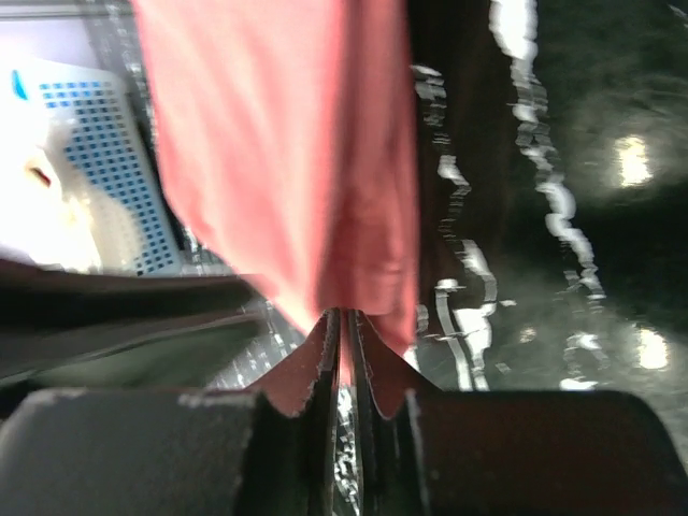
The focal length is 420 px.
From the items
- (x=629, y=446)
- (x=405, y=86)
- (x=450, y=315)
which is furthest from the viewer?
(x=450, y=315)

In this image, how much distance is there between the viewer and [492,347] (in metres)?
0.163

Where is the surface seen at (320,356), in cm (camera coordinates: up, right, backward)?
(-2.3, -0.7, -10.3)

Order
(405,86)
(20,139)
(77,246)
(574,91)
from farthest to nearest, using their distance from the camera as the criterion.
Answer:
(77,246)
(20,139)
(405,86)
(574,91)

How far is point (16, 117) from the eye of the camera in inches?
19.11

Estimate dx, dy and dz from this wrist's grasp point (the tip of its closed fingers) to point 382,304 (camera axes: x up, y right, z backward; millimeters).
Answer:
(0, 17, -40)

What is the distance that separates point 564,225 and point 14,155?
22.54 inches

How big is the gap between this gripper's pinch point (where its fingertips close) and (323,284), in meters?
0.046

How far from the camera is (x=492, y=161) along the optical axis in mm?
135

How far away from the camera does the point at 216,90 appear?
0.227 meters

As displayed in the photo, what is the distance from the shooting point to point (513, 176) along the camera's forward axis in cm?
13.1

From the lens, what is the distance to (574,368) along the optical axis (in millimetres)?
136

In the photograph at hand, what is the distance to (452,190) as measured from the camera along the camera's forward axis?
0.154m

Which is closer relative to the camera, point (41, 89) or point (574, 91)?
point (574, 91)

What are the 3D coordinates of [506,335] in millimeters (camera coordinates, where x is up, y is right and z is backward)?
(-27, 59, -155)

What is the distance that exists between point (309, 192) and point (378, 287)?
5.2 cm

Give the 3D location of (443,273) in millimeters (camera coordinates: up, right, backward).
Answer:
(-4, 39, -172)

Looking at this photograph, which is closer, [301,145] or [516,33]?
[516,33]

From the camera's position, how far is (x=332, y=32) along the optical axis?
14.7cm

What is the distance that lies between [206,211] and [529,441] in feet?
0.919

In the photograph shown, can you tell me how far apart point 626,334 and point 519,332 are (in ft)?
0.120

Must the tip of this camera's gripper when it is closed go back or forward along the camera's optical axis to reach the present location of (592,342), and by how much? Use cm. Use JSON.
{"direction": "back", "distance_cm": 2.2}

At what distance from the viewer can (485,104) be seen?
0.429 feet

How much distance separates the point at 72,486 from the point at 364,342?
8.4cm

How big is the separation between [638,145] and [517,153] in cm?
3.3

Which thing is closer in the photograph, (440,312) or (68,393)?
(68,393)

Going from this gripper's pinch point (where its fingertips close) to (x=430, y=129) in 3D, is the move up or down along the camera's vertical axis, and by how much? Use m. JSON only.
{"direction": "up", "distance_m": 0.068}
